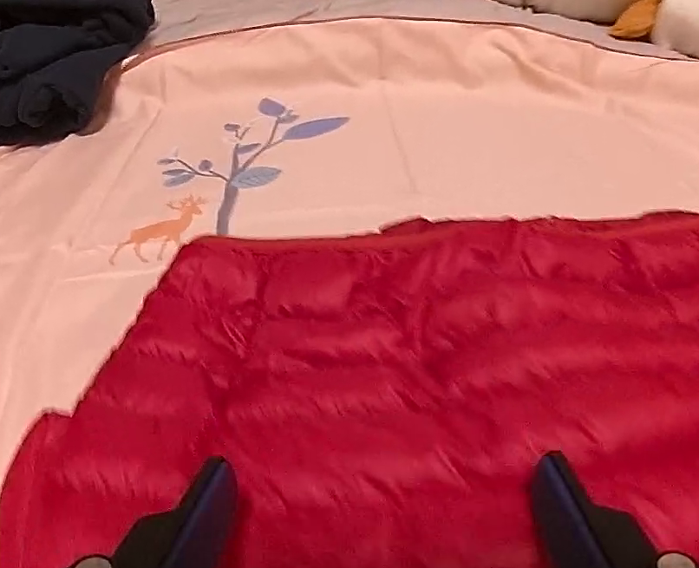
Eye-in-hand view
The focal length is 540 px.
Please report the distance between the lens and the pink bedspread at (x=480, y=108). about 498 mm
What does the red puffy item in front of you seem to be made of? Shiny quilted synthetic fabric, such as nylon
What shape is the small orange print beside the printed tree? A deer with antlers
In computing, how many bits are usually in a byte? Eight bits
How far off is the dark navy garment at (x=29, y=66) from whoever took this picture? about 456 mm
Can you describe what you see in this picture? A red quilted puffy item lies on a peach cloth printed with a deer and a tree, with a dark garment at the upper left and my two gripper fingers at the bottom.
I'm trying to tell which is farther from the camera, the point at (x=616, y=205) or the point at (x=300, y=73). the point at (x=300, y=73)
